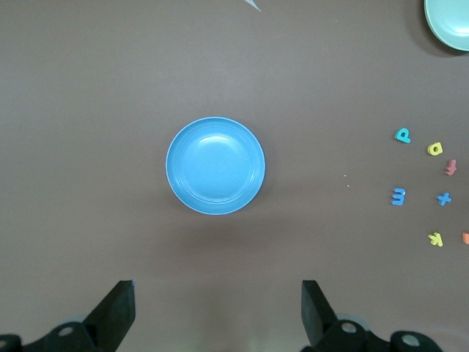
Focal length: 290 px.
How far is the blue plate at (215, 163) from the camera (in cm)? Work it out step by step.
Actual span: about 19.7 cm
Edge pixels: (215, 116), (215, 214)
Span in pixels = 214 - 116 = 98 px
Depth = focal length * actual span / span in pixels = 290 * 19.7 / 98 = 58.3 cm
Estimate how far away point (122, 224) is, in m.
0.610
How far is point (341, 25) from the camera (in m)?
0.544
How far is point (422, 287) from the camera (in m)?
0.656
